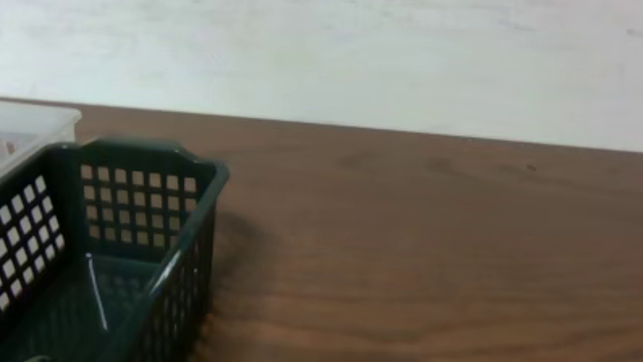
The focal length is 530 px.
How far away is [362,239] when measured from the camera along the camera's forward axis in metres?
0.423

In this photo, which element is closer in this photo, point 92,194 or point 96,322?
point 96,322

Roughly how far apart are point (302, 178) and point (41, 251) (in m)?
0.243

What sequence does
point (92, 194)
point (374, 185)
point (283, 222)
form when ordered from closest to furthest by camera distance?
1. point (92, 194)
2. point (283, 222)
3. point (374, 185)

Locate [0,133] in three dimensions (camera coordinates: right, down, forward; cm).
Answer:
(-23.8, -3.5, 38.4)

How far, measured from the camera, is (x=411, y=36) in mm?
558

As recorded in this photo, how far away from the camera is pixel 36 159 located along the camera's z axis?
32.8 centimetres

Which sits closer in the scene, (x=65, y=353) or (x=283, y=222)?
(x=65, y=353)

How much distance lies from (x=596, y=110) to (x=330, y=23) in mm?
307

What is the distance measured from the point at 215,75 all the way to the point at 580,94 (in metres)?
0.401

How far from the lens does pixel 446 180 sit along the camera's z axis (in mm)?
520

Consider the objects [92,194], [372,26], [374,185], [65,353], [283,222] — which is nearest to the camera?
[65,353]

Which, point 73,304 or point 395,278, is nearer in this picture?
point 73,304

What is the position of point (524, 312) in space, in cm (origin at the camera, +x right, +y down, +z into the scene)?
(14.0, 9.1, 35.8)

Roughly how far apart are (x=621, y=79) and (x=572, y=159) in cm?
9.4

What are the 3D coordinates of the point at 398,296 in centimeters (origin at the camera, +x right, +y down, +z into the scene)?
(5.4, 8.1, 36.5)

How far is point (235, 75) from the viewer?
0.595 meters

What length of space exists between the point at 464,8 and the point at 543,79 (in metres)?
0.119

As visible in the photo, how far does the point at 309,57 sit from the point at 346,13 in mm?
61

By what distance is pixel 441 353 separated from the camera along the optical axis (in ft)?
1.052

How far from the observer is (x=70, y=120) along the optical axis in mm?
368

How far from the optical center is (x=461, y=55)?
56.6 cm

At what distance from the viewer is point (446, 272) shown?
1.289 ft
